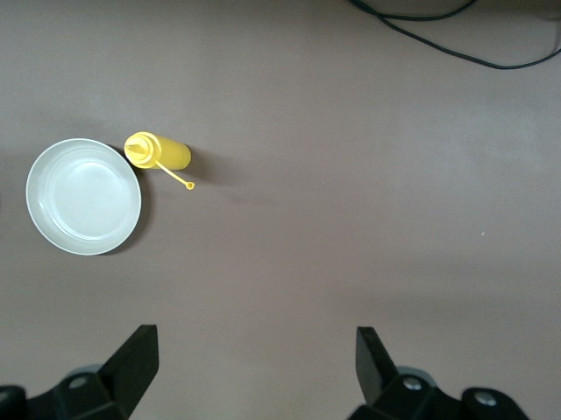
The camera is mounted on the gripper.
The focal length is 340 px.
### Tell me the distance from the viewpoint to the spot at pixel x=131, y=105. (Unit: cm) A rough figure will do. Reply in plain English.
Seen from the camera, the spot at pixel x=131, y=105 lies at a depth of 57 centimetres.

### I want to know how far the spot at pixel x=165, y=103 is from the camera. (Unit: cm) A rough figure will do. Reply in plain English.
Relative to the camera, the spot at pixel x=165, y=103 sits at a depth of 57 centimetres.

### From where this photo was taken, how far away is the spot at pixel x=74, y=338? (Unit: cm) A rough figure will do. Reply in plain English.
In camera coordinates, the spot at pixel x=74, y=338 has a depth of 62 centimetres.

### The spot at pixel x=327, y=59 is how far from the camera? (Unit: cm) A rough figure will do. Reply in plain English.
The estimated depth of the spot at pixel x=327, y=59 from the camera is 55 centimetres.

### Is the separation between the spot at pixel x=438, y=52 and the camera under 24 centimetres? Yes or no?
no

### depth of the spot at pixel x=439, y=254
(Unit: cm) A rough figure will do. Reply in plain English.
The distance from the camera to the spot at pixel x=439, y=254 is 58 centimetres.

